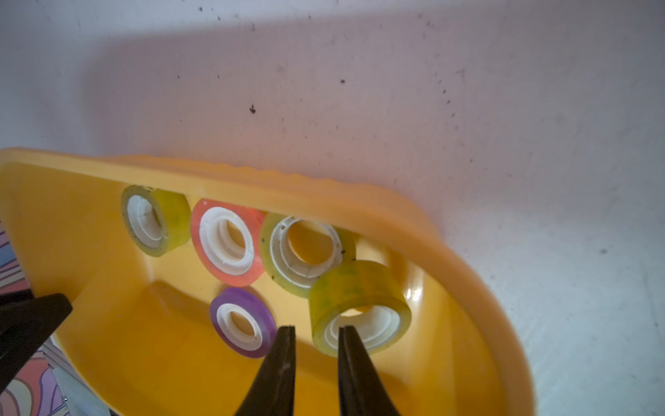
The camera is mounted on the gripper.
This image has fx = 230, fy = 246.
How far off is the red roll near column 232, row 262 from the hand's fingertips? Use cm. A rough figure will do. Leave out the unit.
8
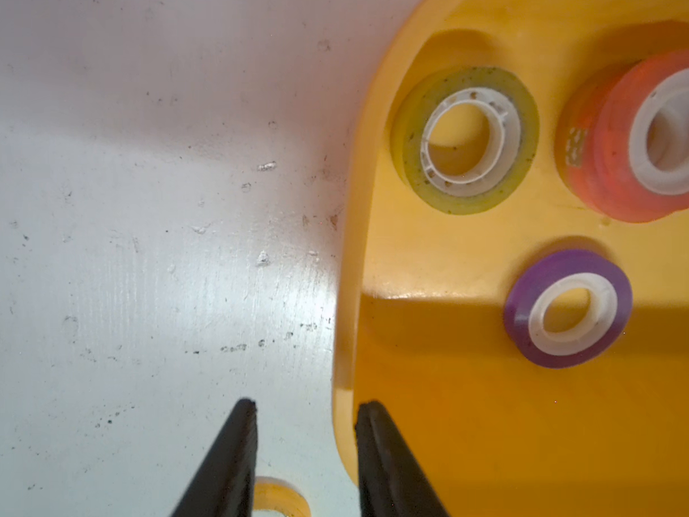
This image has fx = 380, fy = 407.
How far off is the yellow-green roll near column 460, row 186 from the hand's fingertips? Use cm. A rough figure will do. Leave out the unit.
10
